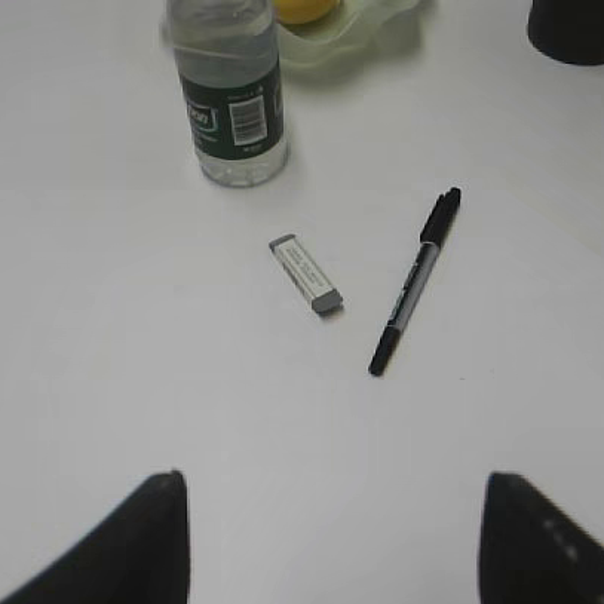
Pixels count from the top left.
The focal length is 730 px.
For 'the gripper does not have the bottle at pixel x=224, y=37 on its ___ side' to be inaccurate in the camera view, which word goes in the blank, right or left?
(1) right
(2) left
=> (2)
Suppose a haze effect is added that grows stronger toward the bottom of the picture; which of the eraser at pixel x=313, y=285 or the bottle at pixel x=224, y=37 looks hazier?
(1) the bottle
(2) the eraser
=> (2)
Swiping the bottle at pixel x=224, y=37 toward the gripper: right or left, from the camera's view?
(1) left
(2) right
=> (2)
